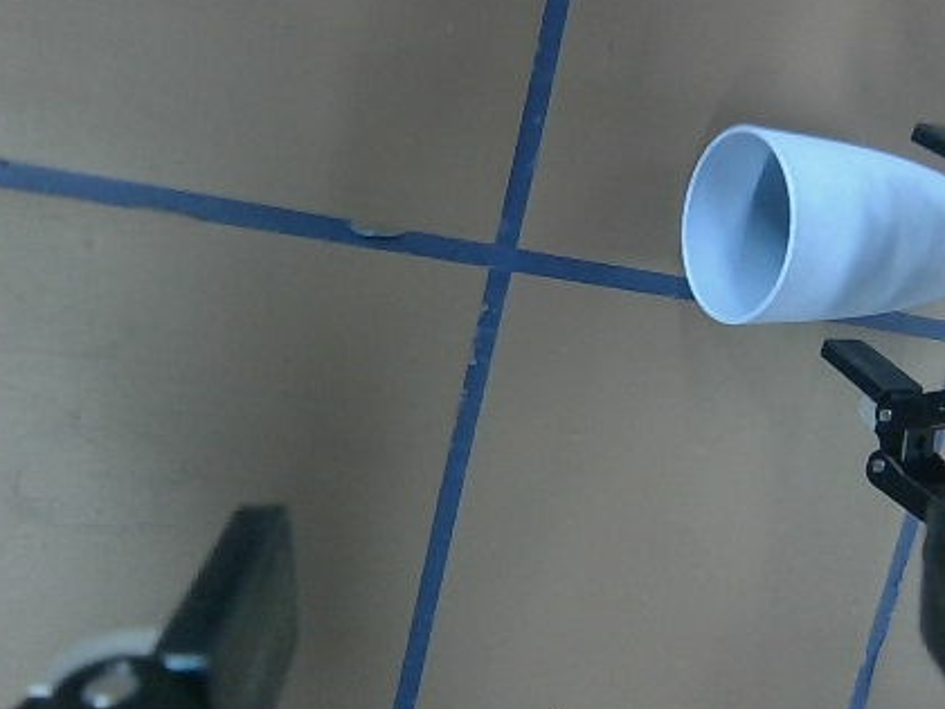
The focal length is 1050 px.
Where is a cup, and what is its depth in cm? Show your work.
Position in the image: (806, 228)
Opposite edges: (831, 140), (831, 318)
Span in the image = 318 - 140 = 178 px
Real span: about 7.0 cm
Depth = focal length * real span / span in the image = 1050 * 7.0 / 178 = 41.3 cm
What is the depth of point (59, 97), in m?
0.357
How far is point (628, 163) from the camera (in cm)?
43.1
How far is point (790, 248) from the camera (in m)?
0.385
